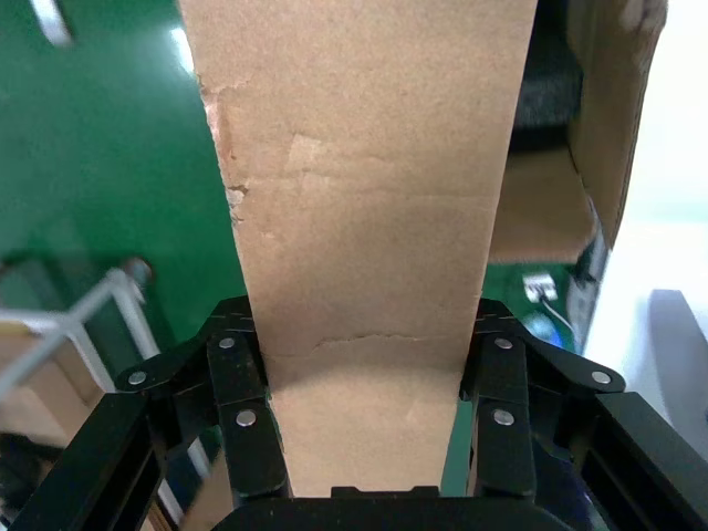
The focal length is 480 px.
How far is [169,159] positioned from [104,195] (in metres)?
0.281

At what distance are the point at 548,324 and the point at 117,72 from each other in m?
1.172

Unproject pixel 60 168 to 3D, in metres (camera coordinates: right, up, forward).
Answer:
(-0.866, 0.286, 1.357)

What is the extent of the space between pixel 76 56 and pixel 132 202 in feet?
1.332

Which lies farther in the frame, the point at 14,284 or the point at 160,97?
the point at 14,284

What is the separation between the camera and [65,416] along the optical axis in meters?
1.141

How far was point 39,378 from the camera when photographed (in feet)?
3.535

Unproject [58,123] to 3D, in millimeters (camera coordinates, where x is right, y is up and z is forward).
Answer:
(-816, 393, 1270)

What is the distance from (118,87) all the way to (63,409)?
818 mm

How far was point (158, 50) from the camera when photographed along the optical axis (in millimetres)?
1105

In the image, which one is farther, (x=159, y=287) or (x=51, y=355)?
(x=159, y=287)

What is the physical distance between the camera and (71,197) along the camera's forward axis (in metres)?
1.410

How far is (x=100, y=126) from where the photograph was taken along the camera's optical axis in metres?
1.250

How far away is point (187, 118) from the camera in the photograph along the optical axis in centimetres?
119.0

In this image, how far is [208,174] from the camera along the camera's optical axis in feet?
4.164

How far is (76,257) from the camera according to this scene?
1.556 metres

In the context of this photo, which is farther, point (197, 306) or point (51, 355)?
point (197, 306)

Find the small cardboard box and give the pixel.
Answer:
(372, 209)
